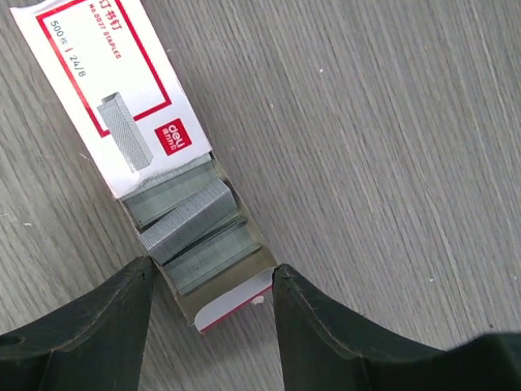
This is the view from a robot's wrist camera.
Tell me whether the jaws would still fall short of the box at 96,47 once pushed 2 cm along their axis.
yes
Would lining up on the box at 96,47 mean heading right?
no
